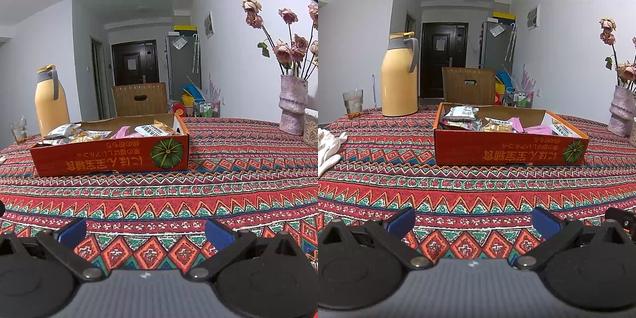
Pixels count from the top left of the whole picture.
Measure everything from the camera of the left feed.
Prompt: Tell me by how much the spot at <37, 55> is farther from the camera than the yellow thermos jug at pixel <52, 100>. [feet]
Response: 5.3

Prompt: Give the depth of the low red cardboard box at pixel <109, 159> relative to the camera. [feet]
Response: 1.1

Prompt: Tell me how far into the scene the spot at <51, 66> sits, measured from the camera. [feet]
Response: 1.9

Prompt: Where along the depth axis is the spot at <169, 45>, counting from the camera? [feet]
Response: 8.8

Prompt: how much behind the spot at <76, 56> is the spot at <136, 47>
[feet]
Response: 6.0

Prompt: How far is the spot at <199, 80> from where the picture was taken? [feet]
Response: 9.6

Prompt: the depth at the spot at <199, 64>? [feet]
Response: 9.2

